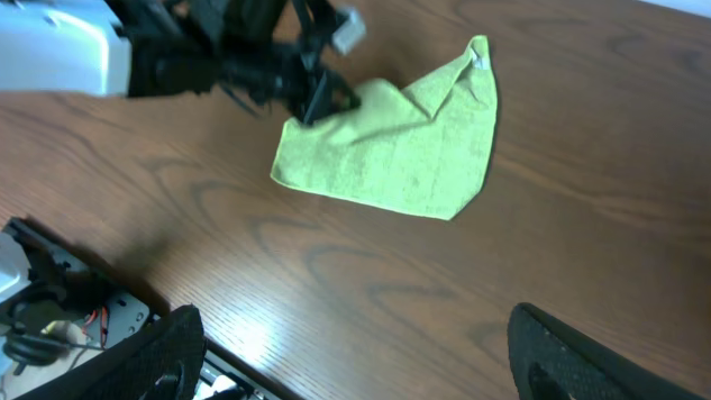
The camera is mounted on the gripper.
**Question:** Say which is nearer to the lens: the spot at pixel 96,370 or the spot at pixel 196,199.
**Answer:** spot at pixel 96,370

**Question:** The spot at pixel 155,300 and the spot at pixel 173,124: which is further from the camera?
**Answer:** spot at pixel 173,124

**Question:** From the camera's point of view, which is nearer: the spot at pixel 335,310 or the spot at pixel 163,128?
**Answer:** spot at pixel 335,310

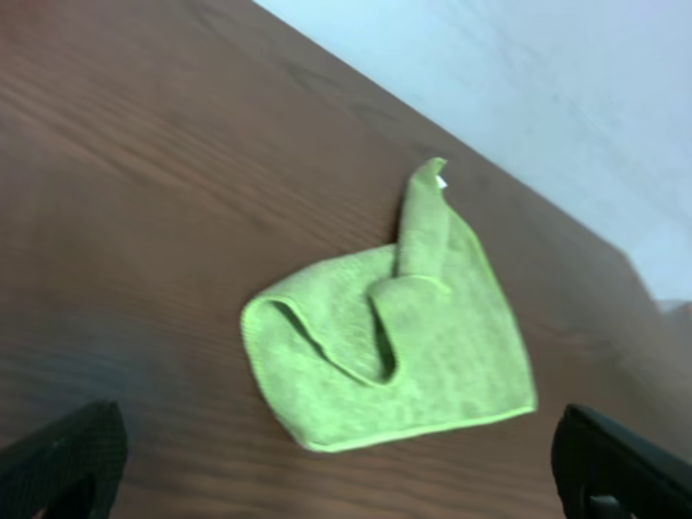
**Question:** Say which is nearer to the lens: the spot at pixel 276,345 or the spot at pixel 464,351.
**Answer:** spot at pixel 276,345

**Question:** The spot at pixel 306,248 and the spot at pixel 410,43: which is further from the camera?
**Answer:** spot at pixel 410,43

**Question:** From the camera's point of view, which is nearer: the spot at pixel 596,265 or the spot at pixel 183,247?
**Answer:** spot at pixel 183,247

